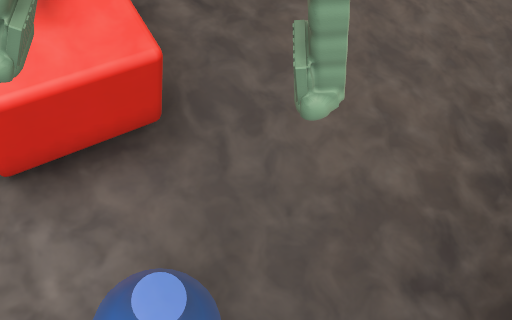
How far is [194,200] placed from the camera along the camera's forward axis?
1.686ft

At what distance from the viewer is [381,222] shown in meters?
0.543

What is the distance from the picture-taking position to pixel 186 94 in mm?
579

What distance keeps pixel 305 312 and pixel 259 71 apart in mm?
305

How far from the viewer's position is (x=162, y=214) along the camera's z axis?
0.500 m

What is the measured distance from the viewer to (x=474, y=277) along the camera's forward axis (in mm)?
532

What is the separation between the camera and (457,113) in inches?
25.44

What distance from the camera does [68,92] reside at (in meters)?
0.424

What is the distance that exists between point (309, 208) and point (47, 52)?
0.308 m

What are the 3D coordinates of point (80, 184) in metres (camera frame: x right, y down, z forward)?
(-0.183, 0.026, 0.499)

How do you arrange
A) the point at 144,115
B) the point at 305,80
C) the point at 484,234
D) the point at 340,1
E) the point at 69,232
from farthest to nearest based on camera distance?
the point at 484,234 → the point at 144,115 → the point at 69,232 → the point at 305,80 → the point at 340,1

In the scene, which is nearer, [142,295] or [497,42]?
[142,295]

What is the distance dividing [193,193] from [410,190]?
258mm

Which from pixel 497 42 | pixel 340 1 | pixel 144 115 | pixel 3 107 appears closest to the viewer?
pixel 340 1

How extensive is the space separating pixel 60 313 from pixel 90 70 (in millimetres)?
222

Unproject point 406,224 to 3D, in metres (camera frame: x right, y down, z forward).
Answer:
(0.173, 0.074, 0.548)

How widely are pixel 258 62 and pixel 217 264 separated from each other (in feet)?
0.904

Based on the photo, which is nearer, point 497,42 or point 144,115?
point 144,115

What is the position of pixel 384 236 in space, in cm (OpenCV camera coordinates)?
(14.4, 8.6, 53.5)

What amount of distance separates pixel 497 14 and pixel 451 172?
334 millimetres

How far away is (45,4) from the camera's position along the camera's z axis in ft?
1.484

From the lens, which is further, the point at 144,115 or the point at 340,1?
the point at 144,115

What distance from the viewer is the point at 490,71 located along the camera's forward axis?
69.8 cm
